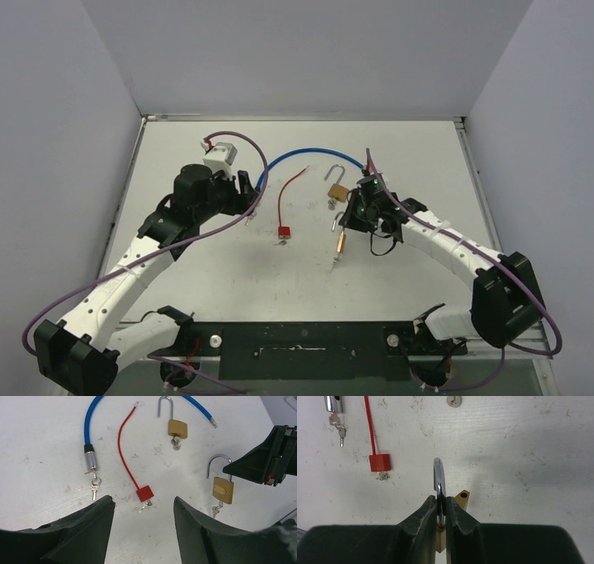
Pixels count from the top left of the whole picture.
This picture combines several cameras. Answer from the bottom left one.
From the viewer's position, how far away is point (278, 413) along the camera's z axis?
60.5 centimetres

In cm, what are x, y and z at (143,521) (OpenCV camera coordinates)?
(-0.9, 9.6, 36.8)

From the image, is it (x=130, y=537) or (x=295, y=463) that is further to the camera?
(x=130, y=537)

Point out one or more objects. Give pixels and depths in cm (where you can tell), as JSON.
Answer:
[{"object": "red lock", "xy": [144, 493], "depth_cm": 36.2}, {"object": "brass padlock", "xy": [223, 490], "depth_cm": 34.1}, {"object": "blue cable", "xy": [87, 420]}, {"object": "small key", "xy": [216, 509], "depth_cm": 42.1}]

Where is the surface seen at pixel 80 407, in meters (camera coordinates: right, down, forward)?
(-0.168, -0.186, 0.376)

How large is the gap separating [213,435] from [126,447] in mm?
289

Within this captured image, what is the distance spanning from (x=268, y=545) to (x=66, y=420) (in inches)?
16.76

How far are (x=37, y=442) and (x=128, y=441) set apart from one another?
0.204m

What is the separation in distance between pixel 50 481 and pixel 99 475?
0.103 m

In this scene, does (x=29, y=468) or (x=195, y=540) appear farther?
(x=29, y=468)

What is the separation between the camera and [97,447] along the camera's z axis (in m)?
0.369

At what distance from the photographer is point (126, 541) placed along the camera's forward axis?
0.347 m

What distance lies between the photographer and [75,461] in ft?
1.142

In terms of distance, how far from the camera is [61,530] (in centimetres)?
6.5

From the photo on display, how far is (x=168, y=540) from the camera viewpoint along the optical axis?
377mm

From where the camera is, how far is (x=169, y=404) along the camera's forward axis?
18.02 inches

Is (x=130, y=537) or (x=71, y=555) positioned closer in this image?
(x=71, y=555)

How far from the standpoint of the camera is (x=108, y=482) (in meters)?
0.361
